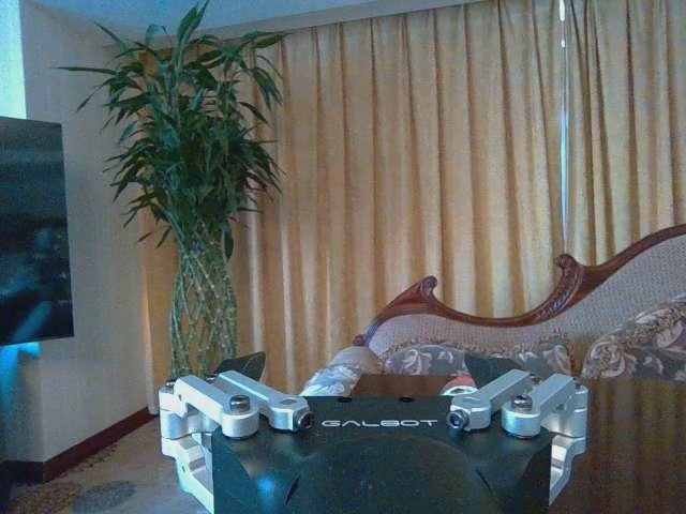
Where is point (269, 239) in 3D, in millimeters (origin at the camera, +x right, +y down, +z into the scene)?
(-455, -137, 2539)

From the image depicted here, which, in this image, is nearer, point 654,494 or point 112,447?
point 654,494

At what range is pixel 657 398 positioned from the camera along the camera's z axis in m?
0.55

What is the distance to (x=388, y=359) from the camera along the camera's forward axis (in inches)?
63.83

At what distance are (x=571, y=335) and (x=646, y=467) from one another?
138.7cm

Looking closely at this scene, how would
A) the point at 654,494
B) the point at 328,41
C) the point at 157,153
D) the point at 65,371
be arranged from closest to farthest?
the point at 654,494
the point at 157,153
the point at 65,371
the point at 328,41

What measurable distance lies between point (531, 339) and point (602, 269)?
0.44 meters

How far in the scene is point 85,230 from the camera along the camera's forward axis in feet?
7.41

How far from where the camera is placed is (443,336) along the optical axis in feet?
5.59

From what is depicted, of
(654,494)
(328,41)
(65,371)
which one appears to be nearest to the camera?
(654,494)

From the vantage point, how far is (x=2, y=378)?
6.500ft

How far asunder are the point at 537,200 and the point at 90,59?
8.420 feet

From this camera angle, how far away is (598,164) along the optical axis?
7.134ft

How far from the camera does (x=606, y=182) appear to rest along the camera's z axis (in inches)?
85.71

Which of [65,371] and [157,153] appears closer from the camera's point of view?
[157,153]

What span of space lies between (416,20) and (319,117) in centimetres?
74.9

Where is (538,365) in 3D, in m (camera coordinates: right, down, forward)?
(0.695, 0.373, 1.509)

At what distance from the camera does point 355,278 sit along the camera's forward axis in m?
2.45

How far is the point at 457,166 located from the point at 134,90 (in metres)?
1.77

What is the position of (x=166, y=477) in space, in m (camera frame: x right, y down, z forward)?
(-0.841, 1.014, 1.968)

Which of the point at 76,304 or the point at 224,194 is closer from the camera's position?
the point at 224,194

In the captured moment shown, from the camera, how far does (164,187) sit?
178.7 centimetres

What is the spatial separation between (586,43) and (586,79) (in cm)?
19.1
